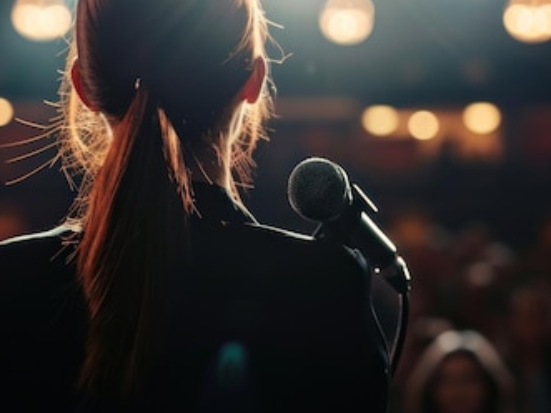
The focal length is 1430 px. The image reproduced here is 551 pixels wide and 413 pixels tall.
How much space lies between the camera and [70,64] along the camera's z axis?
1.84 metres

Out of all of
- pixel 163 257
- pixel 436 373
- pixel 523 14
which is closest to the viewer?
pixel 163 257

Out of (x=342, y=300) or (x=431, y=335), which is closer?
(x=342, y=300)

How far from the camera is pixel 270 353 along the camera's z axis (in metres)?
1.63

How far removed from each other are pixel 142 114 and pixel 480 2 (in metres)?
24.6

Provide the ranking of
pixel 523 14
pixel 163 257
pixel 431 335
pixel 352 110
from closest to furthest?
pixel 163 257
pixel 431 335
pixel 523 14
pixel 352 110

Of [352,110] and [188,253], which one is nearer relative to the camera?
[188,253]

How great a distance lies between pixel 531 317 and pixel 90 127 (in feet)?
22.1

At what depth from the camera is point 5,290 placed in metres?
1.69

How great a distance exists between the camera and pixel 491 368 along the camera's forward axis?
230 inches

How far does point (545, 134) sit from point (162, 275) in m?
32.8

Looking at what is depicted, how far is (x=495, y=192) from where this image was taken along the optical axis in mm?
26625

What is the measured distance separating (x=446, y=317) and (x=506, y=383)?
8.81ft

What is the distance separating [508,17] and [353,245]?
2448 centimetres

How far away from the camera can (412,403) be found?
589 cm

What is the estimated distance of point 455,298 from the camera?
9539mm

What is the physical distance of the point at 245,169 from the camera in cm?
213

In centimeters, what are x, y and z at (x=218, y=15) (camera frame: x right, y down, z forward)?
(-7, -22, 169)

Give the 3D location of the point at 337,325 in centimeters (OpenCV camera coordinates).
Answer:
(7, 14, 164)

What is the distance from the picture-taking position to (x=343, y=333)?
1641mm

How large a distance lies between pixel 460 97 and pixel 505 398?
21916mm

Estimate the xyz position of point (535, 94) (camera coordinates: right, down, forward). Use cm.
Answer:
(494, -214, 2727)
